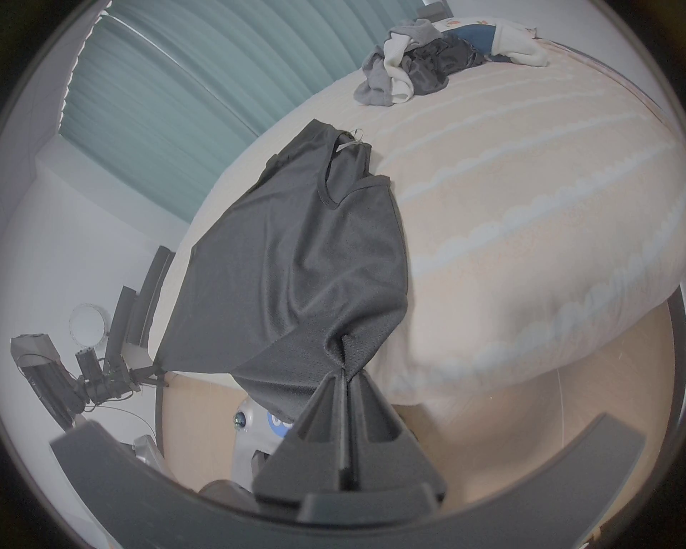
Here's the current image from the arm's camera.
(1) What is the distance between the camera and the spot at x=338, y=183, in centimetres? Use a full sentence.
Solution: From the viewpoint of this photo, the spot at x=338, y=183 is 20.8 centimetres away.
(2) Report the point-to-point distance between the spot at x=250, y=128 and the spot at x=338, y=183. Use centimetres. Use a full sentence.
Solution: The direct distance between the spot at x=250, y=128 and the spot at x=338, y=183 works out to 170.9 centimetres.
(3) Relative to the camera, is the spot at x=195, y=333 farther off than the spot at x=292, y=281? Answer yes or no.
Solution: Yes.
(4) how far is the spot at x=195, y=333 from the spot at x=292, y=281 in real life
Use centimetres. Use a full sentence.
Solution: The estimated distance from the spot at x=195, y=333 to the spot at x=292, y=281 is 28.1 centimetres.
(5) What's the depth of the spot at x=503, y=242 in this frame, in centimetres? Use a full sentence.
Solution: The spot at x=503, y=242 sits 10.3 centimetres from the camera.
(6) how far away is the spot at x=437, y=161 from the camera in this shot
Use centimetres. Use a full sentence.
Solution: The spot at x=437, y=161 is at a depth of 16.1 centimetres.
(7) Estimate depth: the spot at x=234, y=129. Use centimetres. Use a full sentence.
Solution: In camera coordinates, the spot at x=234, y=129 has a depth of 119.5 centimetres.
